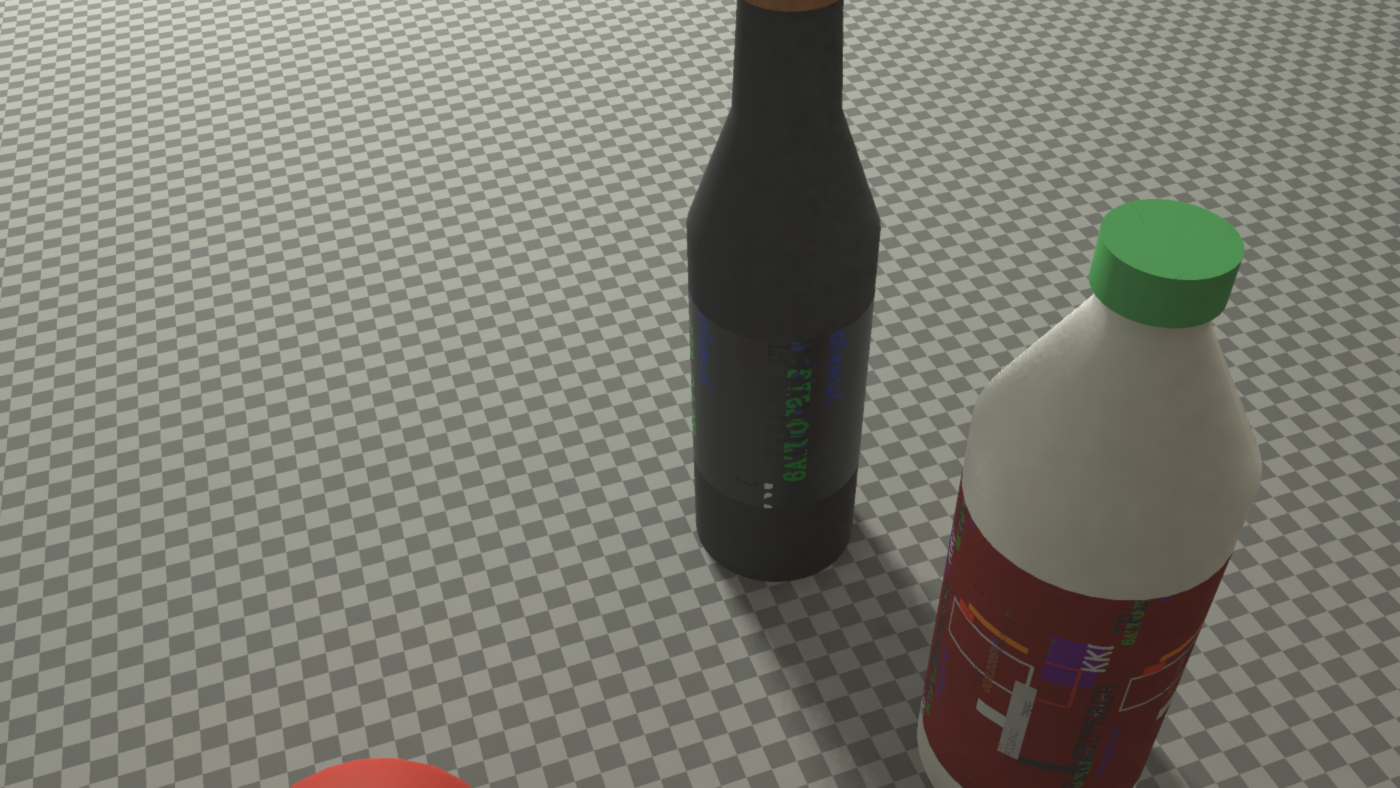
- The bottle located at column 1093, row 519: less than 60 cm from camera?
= yes
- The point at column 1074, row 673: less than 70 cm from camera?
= yes
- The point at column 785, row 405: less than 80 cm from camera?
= yes
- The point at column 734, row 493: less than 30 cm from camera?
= no
